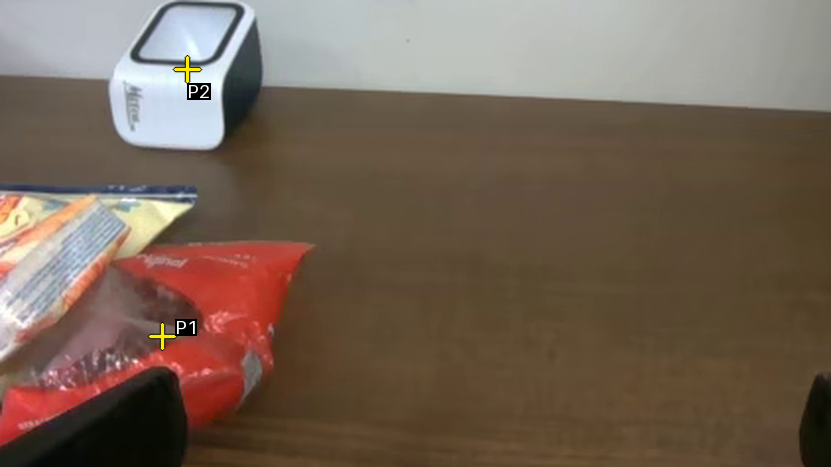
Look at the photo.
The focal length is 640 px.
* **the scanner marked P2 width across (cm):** 11.9
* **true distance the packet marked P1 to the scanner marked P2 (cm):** 27.9
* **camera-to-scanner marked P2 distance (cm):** 49.1
